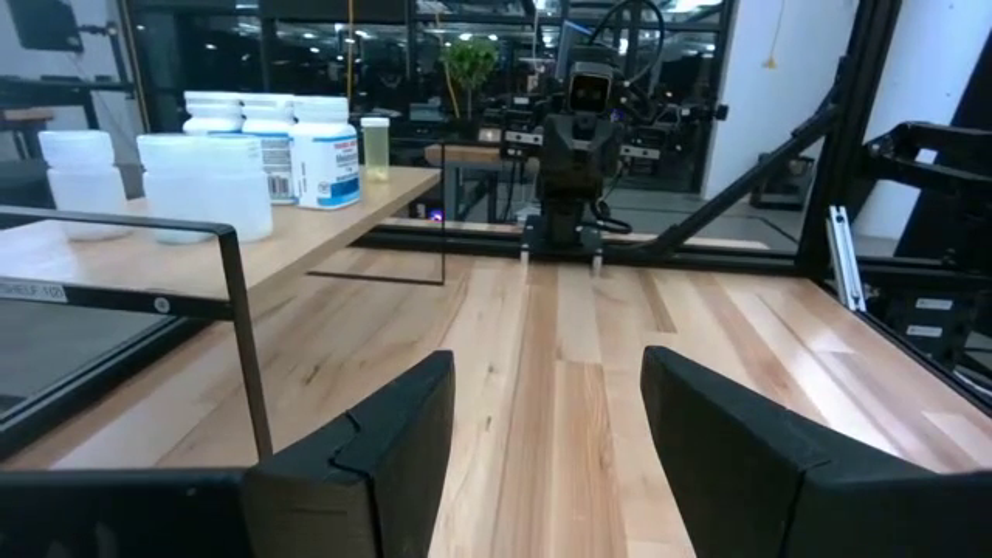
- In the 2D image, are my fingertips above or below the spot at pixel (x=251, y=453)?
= above
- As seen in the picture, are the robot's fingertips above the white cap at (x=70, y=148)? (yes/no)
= no
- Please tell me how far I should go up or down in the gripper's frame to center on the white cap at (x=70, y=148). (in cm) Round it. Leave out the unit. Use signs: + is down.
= -3
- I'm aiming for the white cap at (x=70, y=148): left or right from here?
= left
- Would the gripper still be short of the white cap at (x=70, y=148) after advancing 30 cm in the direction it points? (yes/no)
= no
